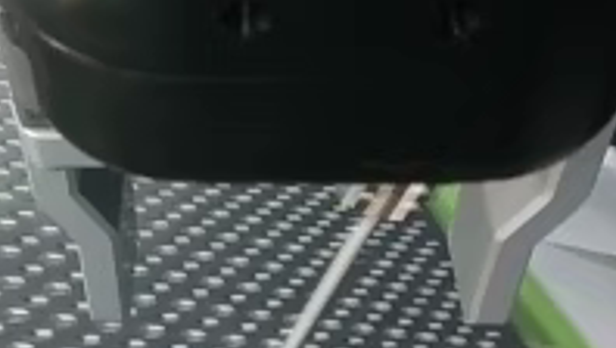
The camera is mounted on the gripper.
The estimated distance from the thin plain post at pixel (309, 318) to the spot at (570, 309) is 29 cm.
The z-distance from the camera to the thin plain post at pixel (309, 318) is 36 cm.
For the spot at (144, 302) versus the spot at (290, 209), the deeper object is the spot at (290, 209).
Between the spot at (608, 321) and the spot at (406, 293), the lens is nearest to the spot at (406, 293).
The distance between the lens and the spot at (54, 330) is 37 cm.
